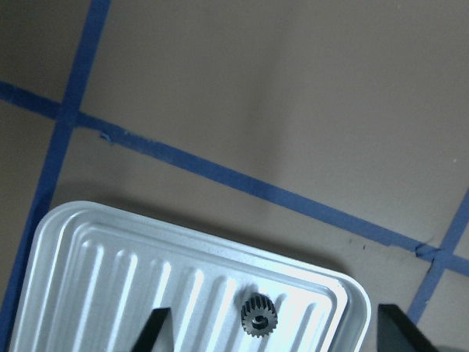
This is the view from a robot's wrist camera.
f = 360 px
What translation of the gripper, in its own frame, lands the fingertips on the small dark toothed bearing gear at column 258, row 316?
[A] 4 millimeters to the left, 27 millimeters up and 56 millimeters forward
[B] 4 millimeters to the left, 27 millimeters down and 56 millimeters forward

B

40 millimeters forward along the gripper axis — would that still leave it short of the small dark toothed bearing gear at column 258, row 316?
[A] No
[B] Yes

B

